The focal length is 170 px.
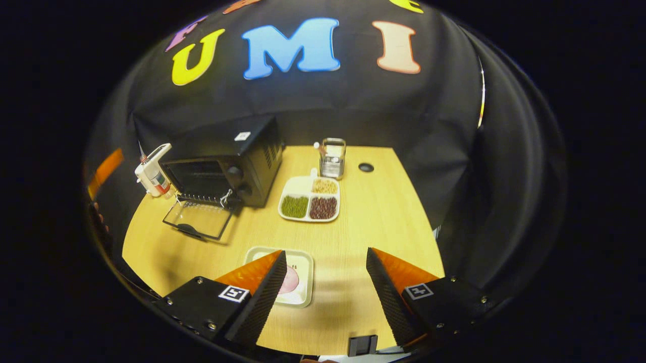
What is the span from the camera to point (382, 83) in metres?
0.42

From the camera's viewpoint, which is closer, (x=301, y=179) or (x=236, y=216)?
(x=236, y=216)

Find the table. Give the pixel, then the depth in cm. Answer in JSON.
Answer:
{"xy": [373, 211], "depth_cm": 41.3}

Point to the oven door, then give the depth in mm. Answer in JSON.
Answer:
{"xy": [198, 218], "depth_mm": 389}

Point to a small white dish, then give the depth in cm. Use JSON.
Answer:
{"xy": [303, 283], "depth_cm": 26.9}

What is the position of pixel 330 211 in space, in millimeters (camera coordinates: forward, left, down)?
(402, -18, 76)

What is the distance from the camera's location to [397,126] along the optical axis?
54.4 cm

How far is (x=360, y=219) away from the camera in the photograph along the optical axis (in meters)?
0.39

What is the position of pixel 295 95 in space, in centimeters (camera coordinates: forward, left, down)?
(45.8, 9.2, -33.8)

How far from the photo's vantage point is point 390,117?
517 millimetres

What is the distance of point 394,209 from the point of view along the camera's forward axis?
1.359 ft

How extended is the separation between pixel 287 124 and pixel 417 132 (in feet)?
1.69

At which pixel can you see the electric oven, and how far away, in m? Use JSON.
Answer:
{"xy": [222, 161], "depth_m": 0.295}

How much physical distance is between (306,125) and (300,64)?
261 millimetres

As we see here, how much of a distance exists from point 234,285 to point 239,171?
28.9 centimetres

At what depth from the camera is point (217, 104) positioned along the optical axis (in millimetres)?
435

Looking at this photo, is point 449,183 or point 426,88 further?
point 449,183

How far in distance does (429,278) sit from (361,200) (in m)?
0.37

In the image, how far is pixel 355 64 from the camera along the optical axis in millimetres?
373

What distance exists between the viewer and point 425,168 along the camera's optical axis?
0.62 meters
